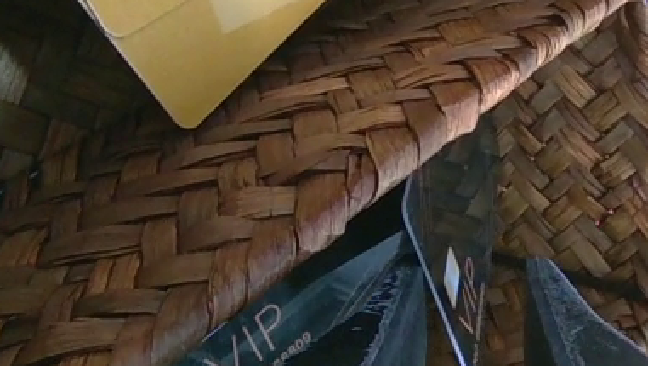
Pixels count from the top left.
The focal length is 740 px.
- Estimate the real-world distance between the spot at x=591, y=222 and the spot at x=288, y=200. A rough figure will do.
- 12 centimeters.
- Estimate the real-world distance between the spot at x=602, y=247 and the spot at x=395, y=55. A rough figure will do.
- 10 centimeters.
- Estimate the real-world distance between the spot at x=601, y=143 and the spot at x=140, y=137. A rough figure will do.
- 11 centimeters.
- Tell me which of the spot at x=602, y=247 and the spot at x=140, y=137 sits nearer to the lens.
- The spot at x=140, y=137.
